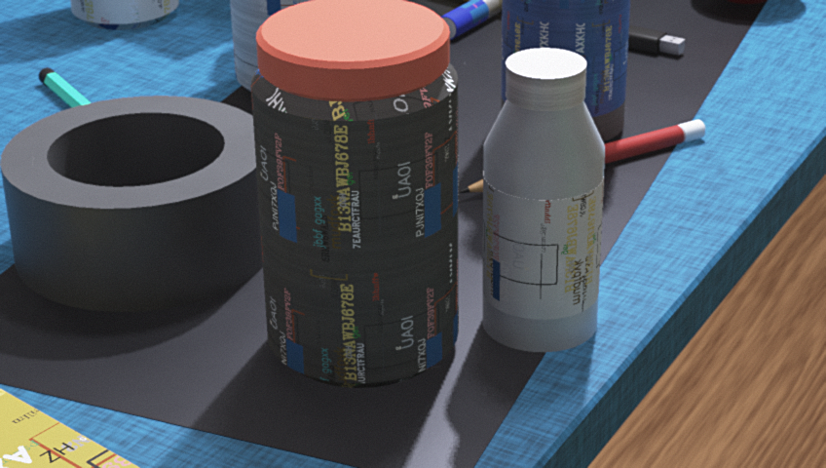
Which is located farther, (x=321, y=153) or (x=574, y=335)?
(x=574, y=335)

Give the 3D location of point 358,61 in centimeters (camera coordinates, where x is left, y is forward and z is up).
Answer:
(1.9, 55.9, 5.9)

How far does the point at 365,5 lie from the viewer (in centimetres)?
60.8

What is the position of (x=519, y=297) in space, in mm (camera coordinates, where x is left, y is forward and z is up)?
(-41, 634, -25)

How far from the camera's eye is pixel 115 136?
0.739 meters

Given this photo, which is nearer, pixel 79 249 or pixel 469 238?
pixel 79 249

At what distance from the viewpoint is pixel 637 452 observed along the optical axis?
1752 millimetres

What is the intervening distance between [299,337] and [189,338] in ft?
0.208

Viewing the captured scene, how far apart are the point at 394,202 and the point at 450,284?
53mm

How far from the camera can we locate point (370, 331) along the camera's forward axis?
604mm

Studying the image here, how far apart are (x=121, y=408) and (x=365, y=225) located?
119 millimetres

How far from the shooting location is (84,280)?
671 millimetres

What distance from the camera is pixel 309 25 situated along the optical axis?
1.936 ft

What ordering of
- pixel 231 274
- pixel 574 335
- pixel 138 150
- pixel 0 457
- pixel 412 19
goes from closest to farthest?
1. pixel 0 457
2. pixel 412 19
3. pixel 574 335
4. pixel 231 274
5. pixel 138 150

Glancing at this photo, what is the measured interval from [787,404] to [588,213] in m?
1.273

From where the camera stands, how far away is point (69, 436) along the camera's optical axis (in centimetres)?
55.6

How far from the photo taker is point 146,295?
673 millimetres
